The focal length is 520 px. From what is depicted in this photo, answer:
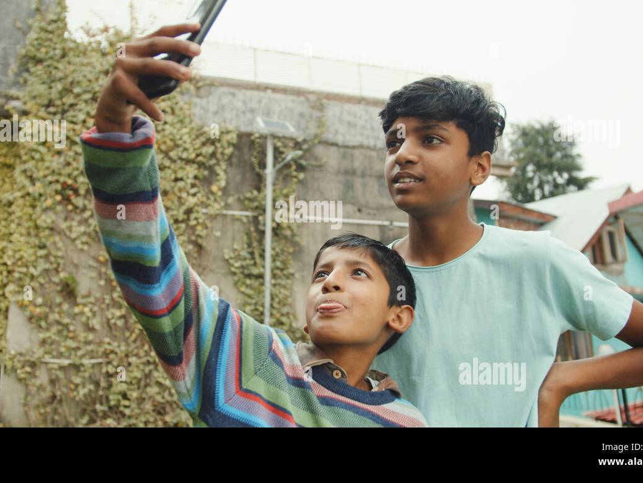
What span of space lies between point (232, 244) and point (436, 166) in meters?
4.82

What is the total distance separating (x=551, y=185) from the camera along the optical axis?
26176 millimetres

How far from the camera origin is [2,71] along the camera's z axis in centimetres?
544

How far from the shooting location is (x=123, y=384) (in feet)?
16.9

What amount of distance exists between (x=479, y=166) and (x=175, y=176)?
474 cm

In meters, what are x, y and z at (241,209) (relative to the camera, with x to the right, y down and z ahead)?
(-0.94, -0.37, 6.15)

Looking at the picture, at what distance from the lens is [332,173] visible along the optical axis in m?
6.76

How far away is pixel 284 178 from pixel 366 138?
166 cm

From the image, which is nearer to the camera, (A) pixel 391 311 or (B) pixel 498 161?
(A) pixel 391 311

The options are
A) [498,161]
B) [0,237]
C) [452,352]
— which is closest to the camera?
[452,352]

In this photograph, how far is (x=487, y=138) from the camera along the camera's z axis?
1.54 meters

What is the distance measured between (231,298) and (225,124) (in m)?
2.03

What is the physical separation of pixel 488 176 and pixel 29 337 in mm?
4922

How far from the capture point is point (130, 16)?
5995 mm

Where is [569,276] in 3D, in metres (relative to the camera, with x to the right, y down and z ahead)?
(0.64, 0.09, 1.36)

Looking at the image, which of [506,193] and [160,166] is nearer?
[160,166]

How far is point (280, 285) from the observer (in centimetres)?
609

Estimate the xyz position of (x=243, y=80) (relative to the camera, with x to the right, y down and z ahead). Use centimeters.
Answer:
(-112, -230, 749)

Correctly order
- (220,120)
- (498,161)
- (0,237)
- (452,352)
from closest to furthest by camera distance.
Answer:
(452,352), (0,237), (220,120), (498,161)

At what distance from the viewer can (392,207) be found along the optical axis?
6.92 metres

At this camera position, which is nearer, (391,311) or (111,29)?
(391,311)

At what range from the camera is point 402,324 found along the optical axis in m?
1.46
